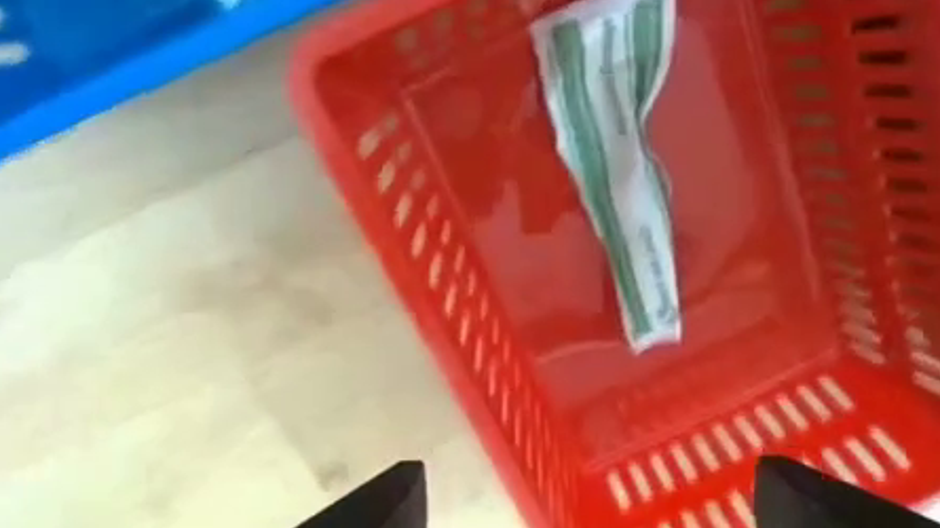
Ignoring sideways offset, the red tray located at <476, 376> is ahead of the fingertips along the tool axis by 3.4 cm.
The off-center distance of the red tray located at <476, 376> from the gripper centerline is 2.0 cm to the left.
